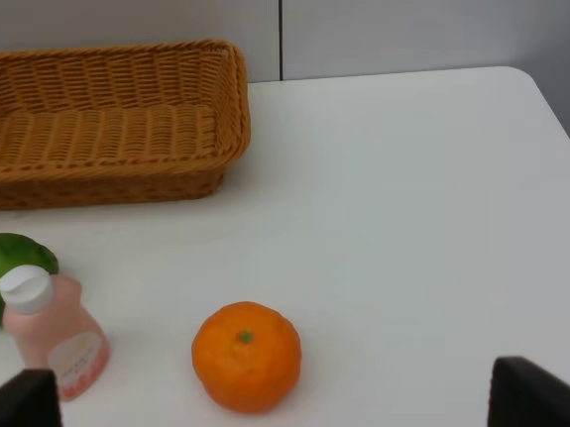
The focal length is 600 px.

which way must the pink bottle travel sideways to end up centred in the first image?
right

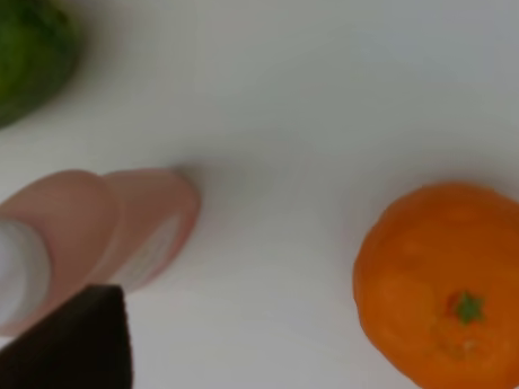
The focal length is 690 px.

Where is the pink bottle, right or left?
left

